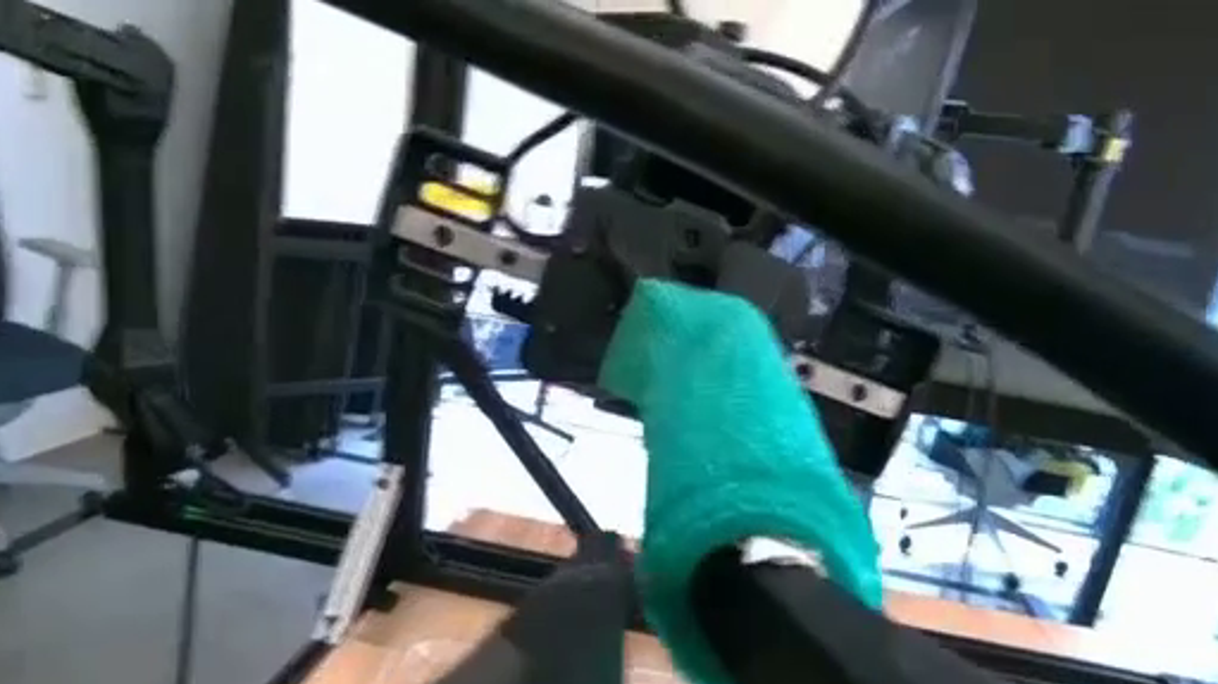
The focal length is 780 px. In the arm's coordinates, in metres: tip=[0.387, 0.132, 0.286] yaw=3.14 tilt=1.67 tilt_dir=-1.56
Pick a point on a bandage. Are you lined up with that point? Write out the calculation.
Bandage: pixel (754, 465)
Going straight down, the gripper lands at: (675, 613)
Offset right in the picture: about 0.007 m
Offset up in the picture: about 0.000 m
Picture right, in the arm's axes = (cos(yaw), sin(yaw)) = (cos(3.14), sin(3.14)) = (-1.000, 0.002)
Picture up, in the arm's axes = (-sin(yaw), cos(yaw)) = (-0.002, -1.000)
Move = offset right * picture right + offset up * picture up = 0.007 * (-1.000, 0.002) + 0.000 * (-0.002, -1.000) = (-0.007, 0.000) m
Target = tip + move = (0.387, 0.132) + (-0.007, 0.000) = (0.380, 0.132) m
Distance to move = sqrt((-0.007)^2 + 0.000^2) = 0.007 m
Lined up (within 0.02 m)? 0.007 < 0.02, so yes
